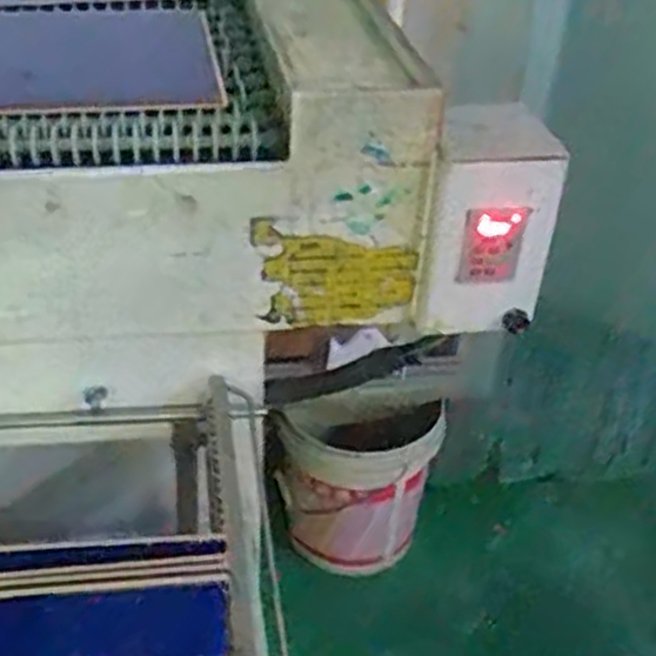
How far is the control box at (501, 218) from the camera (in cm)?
93.2
